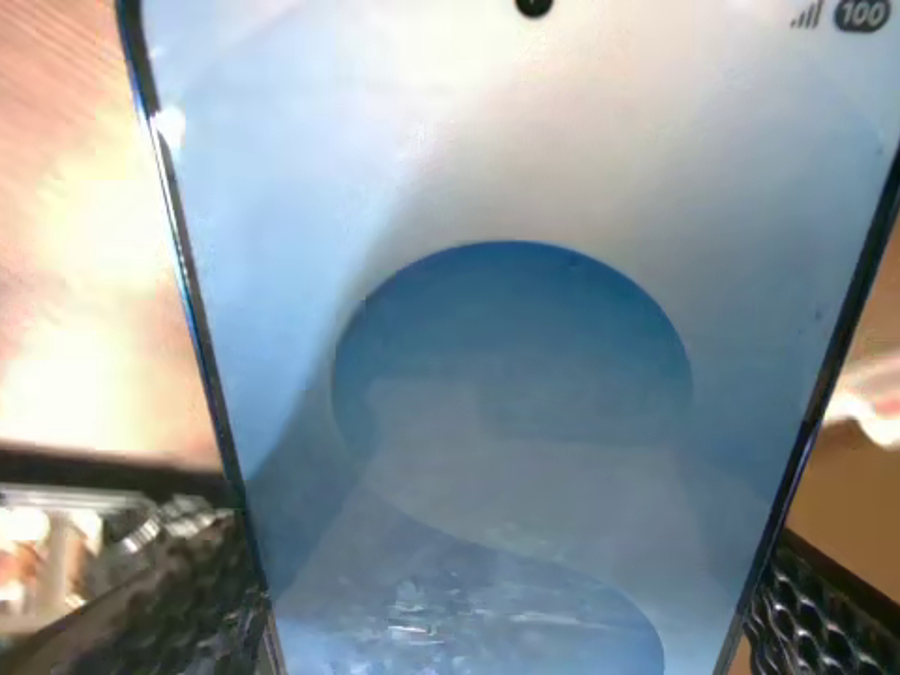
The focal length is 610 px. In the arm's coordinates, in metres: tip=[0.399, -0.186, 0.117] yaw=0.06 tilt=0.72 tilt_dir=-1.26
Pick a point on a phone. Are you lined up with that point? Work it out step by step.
Phone: pixel (535, 205)
Where the gripper would land if lowered straight down: (510, 554)
Error right in the picture ≈ 0.010 m
Error up in the picture ≈ 0.048 m
Picture right, in the arm's axes = (cos(yaw), sin(yaw)) = (cos(0.06), sin(0.06)) = (0.998, 0.060)
Picture up, in the arm's axes = (-sin(yaw), cos(yaw)) = (-0.060, 0.998)
Move = error right × picture right + error up × picture up = 0.010 × (0.998, 0.060) + 0.048 × (-0.060, 0.998) = (0.007, 0.049) m
Target = tip + move = (0.399, -0.186) + (0.007, 0.049) = (0.406, -0.137) m
Distance to move = √(0.007² + 0.049²) = 0.049 m
Lined up (within 0.02 m)? 0.049 ≥ 0.02, so no
